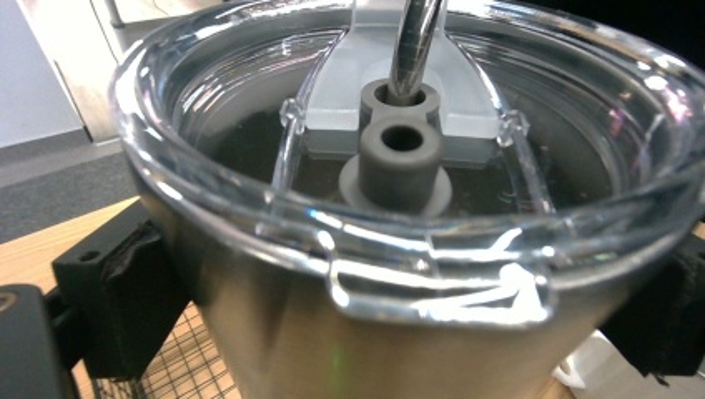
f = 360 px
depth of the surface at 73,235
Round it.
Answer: 1 foot.
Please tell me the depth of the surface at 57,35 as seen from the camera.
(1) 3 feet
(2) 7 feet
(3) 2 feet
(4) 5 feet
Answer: (4)
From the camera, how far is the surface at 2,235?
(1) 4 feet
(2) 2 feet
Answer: (1)
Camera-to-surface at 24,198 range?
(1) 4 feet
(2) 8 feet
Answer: (1)
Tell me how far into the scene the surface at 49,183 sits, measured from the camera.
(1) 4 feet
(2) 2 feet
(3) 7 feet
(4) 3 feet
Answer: (1)
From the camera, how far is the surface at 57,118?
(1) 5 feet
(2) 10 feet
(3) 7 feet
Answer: (1)
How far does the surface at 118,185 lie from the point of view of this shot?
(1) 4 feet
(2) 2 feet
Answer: (1)
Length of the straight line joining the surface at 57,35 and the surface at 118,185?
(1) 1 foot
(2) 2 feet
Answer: (2)
